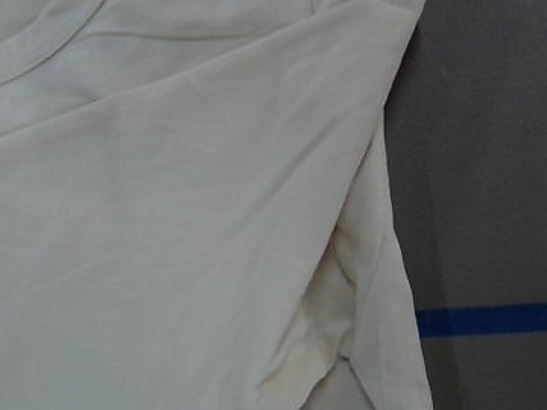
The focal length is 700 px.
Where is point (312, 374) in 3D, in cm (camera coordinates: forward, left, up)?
(25.7, -1.3, -6.0)

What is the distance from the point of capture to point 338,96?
0.24 meters

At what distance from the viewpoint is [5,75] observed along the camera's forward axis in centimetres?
30.2

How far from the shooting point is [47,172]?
298mm

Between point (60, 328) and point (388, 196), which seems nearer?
point (388, 196)

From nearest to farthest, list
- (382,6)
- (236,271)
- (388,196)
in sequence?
1. (382,6)
2. (388,196)
3. (236,271)

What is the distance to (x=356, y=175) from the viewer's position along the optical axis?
0.25 metres

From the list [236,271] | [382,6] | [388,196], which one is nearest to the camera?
[382,6]

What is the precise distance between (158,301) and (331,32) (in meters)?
0.13

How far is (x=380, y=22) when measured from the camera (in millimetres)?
235

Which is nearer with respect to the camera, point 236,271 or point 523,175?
point 523,175

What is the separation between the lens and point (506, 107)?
0.825 ft

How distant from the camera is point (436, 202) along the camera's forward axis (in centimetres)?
25.9

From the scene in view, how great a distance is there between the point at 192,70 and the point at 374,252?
10.0 centimetres

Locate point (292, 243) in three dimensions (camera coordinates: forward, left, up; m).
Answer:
(0.246, -0.006, -0.013)

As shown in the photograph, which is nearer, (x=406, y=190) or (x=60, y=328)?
(x=406, y=190)

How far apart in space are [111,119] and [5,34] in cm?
6.7

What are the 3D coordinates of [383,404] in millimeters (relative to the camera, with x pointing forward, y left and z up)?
(256, -38, -70)

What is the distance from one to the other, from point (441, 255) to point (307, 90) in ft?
0.25

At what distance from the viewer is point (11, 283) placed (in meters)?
0.30

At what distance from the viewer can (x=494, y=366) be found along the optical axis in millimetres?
258

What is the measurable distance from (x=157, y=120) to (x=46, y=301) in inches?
3.59

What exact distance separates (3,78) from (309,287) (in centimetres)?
16.3
